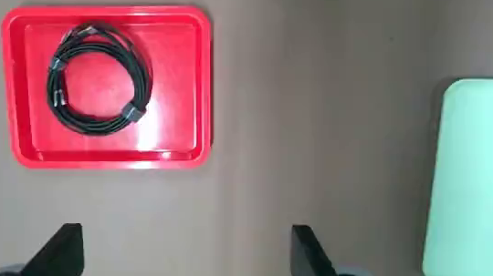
Edge to edge, how wide is the red tray seen at 172,137? [centimetres] Use a full sentence.
Answer: In reality, the red tray seen at 172,137 is 33.3 centimetres wide.
Distance of the red tray seen at 172,137 from the lens? [centimetres] Use a full sentence.
Answer: Measured from the camera, the red tray seen at 172,137 is 61.6 centimetres away.
Estimate the distance that separates the pale green tray seen at 461,247 and the red tray seen at 172,137. [centimetres] Use a full sentence.
Answer: Going straight from the pale green tray seen at 461,247 to the red tray seen at 172,137 covers 56.6 centimetres.
